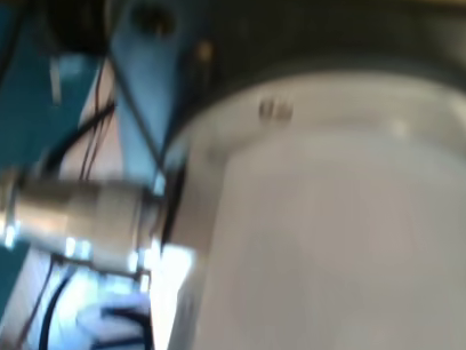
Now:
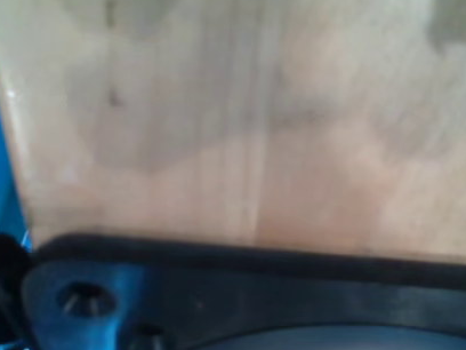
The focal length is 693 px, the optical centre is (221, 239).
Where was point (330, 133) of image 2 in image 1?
out of view
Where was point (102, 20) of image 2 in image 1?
out of view
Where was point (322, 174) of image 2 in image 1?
out of view
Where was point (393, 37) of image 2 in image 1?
out of view
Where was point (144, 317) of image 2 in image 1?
[197, 38]
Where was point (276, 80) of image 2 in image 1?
out of view
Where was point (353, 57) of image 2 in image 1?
out of view
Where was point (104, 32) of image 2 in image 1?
out of view
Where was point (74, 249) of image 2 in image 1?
out of view
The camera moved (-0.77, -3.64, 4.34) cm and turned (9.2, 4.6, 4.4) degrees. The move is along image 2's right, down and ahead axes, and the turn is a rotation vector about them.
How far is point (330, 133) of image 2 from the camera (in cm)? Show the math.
Match in image 1: out of view, so can't triangulate
Depth by eye ≈ 11.2 cm
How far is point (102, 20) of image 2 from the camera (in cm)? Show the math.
Match in image 1: out of view, so can't triangulate
Depth by eye ≈ 10.0 cm
